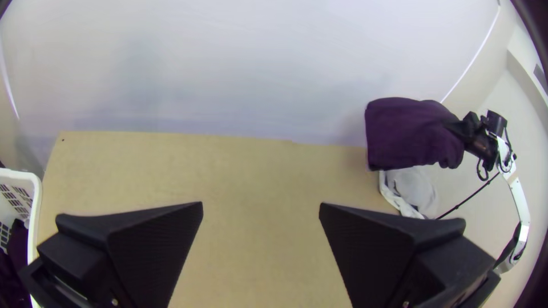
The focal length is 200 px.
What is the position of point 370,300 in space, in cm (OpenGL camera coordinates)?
(4.4, -5.7, -5.4)

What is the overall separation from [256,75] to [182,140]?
244 mm

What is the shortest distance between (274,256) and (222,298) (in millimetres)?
122

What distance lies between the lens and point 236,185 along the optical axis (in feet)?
1.257

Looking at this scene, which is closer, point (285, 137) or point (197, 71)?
point (197, 71)

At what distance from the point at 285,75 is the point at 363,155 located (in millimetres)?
387

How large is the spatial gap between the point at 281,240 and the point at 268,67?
1.317 ft

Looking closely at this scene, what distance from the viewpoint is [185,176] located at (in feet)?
1.164

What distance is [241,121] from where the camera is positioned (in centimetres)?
58.9

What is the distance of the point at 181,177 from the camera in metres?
0.349

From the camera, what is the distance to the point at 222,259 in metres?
0.289

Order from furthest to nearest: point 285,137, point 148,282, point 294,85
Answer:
point 285,137
point 294,85
point 148,282

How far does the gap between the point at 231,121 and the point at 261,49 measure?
0.785 ft

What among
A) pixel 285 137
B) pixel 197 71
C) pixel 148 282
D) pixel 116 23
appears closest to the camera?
pixel 148 282

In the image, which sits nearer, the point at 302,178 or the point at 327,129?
the point at 302,178

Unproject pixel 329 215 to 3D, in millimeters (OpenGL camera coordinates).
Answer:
(36, -30, -95)

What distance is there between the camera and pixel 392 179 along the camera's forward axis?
1.611 feet

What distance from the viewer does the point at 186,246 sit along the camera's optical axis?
8.4 cm

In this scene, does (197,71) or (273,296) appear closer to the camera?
(273,296)

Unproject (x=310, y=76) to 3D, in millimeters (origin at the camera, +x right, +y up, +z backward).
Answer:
(140, 228, -506)

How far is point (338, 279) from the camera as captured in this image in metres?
0.325

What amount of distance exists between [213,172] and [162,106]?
254mm

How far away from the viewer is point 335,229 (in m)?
0.088
